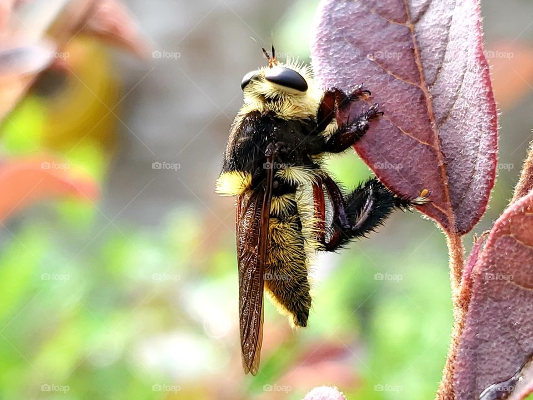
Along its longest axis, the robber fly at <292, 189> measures 0.024m.
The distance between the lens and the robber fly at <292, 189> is 0.067m.
